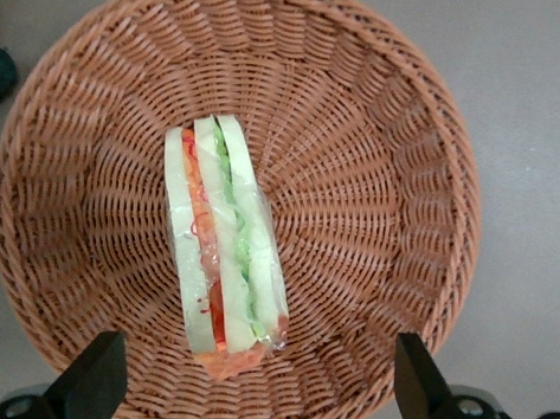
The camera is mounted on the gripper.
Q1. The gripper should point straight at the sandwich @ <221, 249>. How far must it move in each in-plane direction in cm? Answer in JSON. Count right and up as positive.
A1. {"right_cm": -2.6, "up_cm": 1.3}

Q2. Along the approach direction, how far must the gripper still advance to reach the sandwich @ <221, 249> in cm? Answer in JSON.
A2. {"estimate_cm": 7.4}

